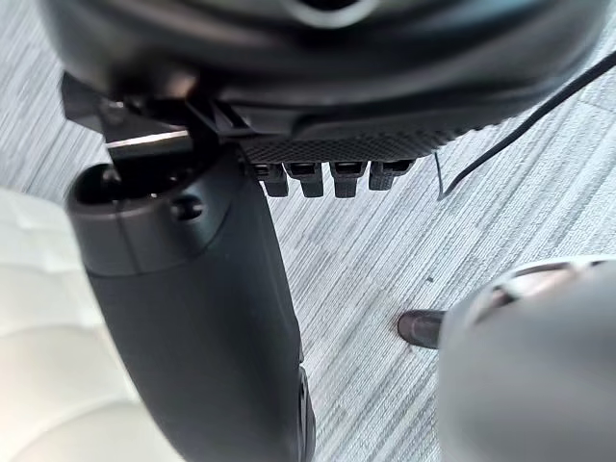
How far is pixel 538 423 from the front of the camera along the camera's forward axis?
0.479ft

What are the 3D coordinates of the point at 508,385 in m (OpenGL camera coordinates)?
(0.112, -0.087, -0.168)

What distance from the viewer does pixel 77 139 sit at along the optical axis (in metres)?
1.090

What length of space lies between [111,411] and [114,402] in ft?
0.054

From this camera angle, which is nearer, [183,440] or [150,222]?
[150,222]

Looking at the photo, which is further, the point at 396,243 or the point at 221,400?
the point at 396,243

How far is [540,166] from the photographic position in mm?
518

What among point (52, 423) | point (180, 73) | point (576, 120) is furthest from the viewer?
point (576, 120)

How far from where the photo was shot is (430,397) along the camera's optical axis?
0.505m

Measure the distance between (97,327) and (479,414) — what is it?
2.127 feet

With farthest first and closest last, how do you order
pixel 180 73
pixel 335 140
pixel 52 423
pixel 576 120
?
pixel 576 120, pixel 52 423, pixel 335 140, pixel 180 73

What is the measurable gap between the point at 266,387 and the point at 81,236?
45 mm

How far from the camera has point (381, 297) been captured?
56.6cm

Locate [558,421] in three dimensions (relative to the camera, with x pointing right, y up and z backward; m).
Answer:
(0.119, -0.091, -0.140)

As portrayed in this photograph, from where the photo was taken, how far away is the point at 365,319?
22.38 inches

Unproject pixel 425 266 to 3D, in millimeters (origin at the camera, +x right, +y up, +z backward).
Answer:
(210, -58, -551)

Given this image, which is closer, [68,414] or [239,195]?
[239,195]

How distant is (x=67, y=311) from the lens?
551 mm

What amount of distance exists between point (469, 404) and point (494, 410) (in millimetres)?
19

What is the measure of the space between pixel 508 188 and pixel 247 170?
59.7 centimetres

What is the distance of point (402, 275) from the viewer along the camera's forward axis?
0.561m

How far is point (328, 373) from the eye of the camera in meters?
0.572

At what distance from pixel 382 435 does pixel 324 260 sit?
334mm
